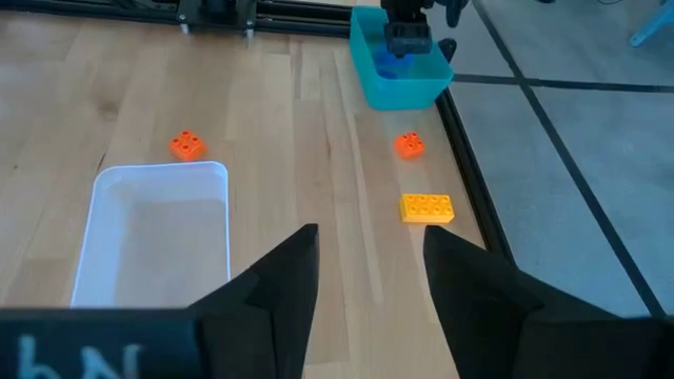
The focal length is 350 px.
Question: In the wrist camera image, what side-to-side and up-down translation aligns the tool tip with the teal bin at (403, 82)?
A: 8.4 cm to the left and 2.5 cm up
B: 8.4 cm to the left and 2.5 cm down
C: 8.4 cm to the right and 2.5 cm down
D: 8.4 cm to the right and 2.5 cm up
Answer: D

Question: Checking alignment with the orange block at (187, 146): does the arm go left or right?
A: right
B: left
Answer: B

Question: Lateral shift needed to align the end effector with the yellow block at (424, 208)?
A: 10.0 cm to the right
B: 10.0 cm to the left
Answer: A

